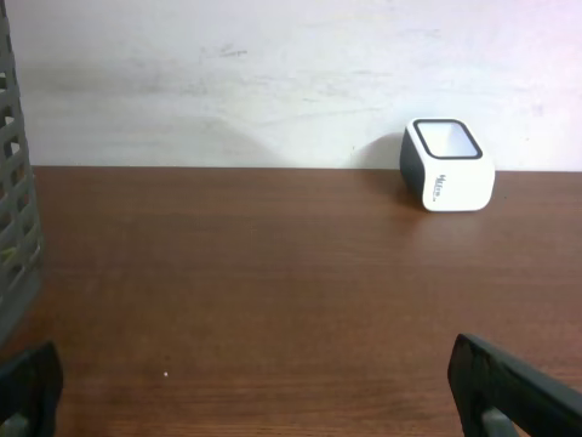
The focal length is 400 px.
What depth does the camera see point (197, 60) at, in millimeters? 550 mm
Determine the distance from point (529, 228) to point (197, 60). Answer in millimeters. 487 mm
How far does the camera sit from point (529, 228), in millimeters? 499 mm
